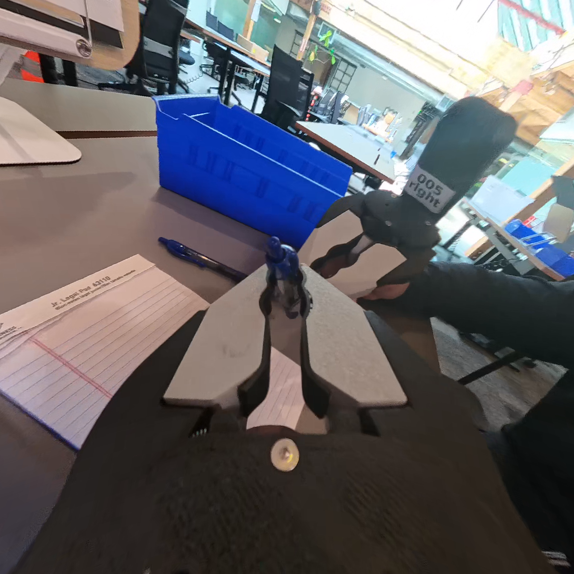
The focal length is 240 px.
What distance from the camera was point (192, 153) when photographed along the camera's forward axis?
297mm

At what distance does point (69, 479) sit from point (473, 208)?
368.4 cm

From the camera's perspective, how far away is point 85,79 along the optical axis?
241.7 cm

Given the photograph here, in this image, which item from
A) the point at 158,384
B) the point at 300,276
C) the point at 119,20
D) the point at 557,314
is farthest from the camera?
the point at 557,314

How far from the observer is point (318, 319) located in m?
0.09

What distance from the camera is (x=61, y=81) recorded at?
2.10 metres

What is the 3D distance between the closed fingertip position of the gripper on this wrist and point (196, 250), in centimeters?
16.3

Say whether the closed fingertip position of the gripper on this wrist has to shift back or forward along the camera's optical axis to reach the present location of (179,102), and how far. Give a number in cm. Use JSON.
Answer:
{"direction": "forward", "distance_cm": 16.6}

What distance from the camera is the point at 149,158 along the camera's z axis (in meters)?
0.38

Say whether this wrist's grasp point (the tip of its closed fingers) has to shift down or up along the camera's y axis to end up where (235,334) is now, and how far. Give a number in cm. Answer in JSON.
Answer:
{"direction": "down", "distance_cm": 3.1}

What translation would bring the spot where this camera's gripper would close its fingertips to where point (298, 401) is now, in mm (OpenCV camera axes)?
(10, 109, 46)

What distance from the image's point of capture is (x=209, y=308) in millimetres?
96

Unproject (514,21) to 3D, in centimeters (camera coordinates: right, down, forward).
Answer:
(393.0, -458.1, 416.3)

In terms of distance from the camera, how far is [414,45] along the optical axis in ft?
16.27

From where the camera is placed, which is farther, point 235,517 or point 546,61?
point 546,61

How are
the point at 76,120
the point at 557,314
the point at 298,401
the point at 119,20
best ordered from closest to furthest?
the point at 298,401, the point at 119,20, the point at 557,314, the point at 76,120

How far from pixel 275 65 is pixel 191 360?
2612mm

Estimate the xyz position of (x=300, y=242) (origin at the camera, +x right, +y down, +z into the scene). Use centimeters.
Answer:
(2.1, -6.6, 36.3)

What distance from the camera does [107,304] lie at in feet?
0.62

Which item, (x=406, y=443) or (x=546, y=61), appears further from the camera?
(x=546, y=61)

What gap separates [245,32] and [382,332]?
23.858 feet

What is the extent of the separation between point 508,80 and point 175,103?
7.13 m

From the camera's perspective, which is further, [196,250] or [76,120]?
[76,120]

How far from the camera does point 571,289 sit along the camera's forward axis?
32.0cm

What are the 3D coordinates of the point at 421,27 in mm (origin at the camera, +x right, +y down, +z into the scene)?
(2577, -4980, 4619)

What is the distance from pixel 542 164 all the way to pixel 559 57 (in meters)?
1.83

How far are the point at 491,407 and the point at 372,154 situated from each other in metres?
2.09
